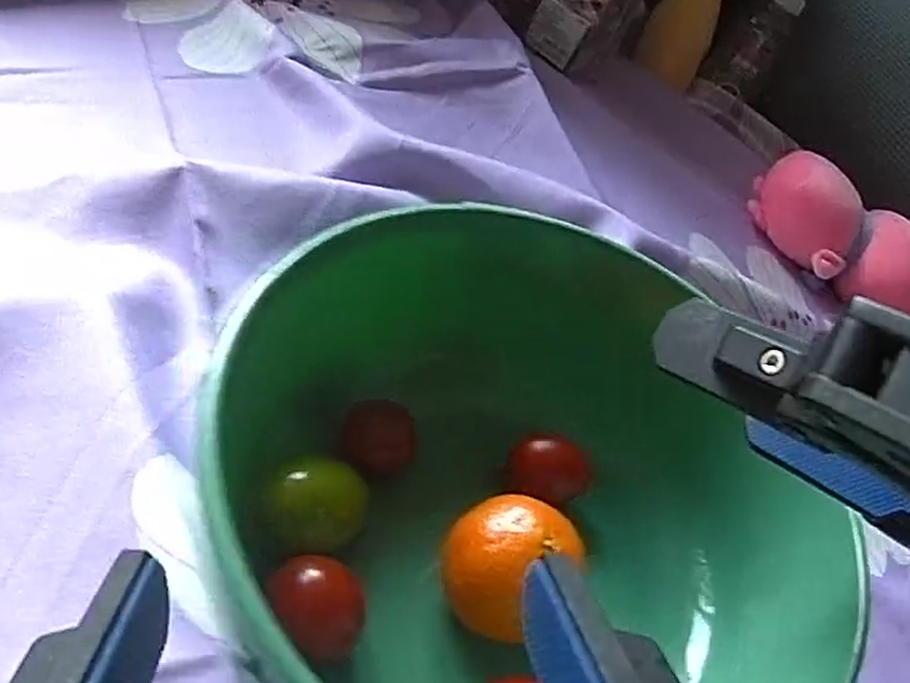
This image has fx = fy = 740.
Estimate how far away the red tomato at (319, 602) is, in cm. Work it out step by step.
Physical size ≈ 3.2 cm
Endpoints: (295, 557), (348, 654)
Apparent size = √((348 − 295)² + (654 − 557)²) = 111 px
Distance = focal length × physical size / apparent size = 740 × 3.2 / 111 = 21.3 cm
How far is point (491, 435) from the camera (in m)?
0.280
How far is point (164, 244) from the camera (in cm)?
30.0
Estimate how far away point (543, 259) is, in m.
0.261
